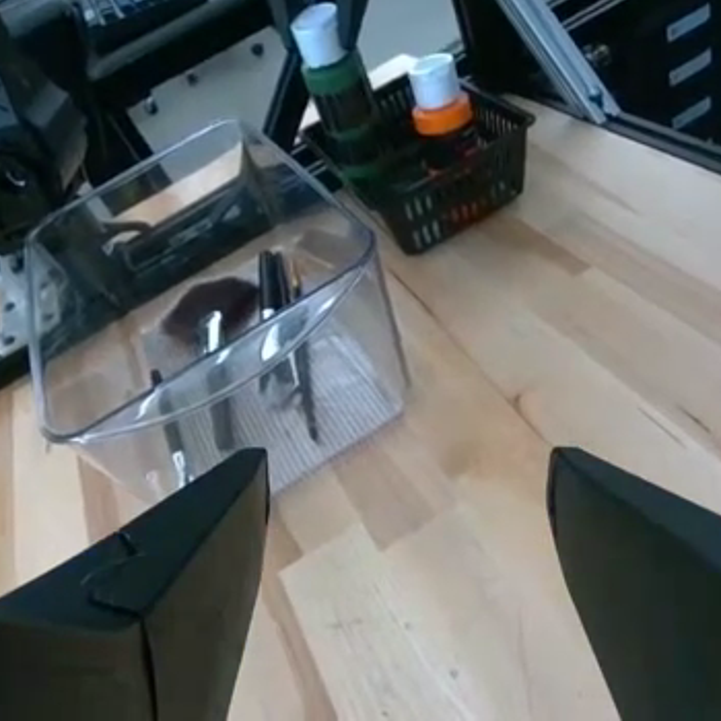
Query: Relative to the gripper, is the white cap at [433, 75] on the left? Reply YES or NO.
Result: NO
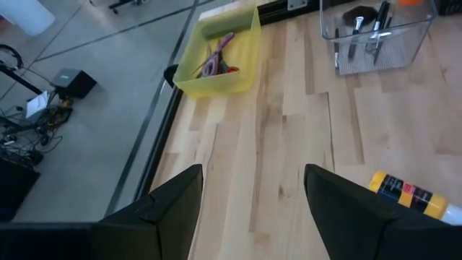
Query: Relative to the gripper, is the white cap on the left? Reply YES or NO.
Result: NO
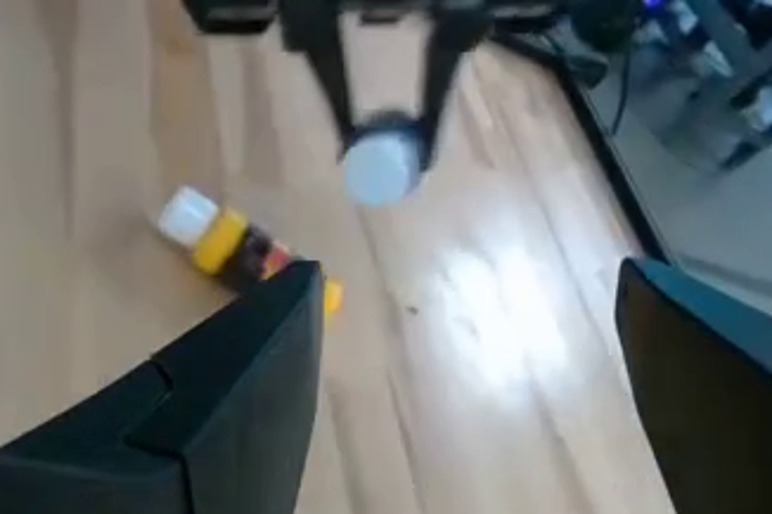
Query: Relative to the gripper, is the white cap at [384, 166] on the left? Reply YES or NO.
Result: YES
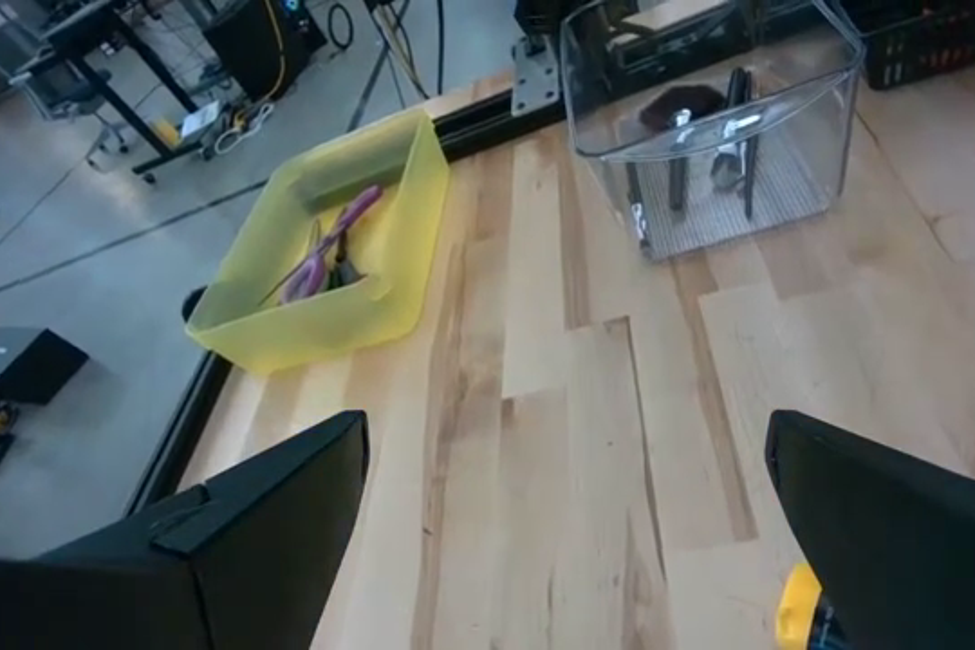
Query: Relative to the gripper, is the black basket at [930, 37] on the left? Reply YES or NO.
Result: NO
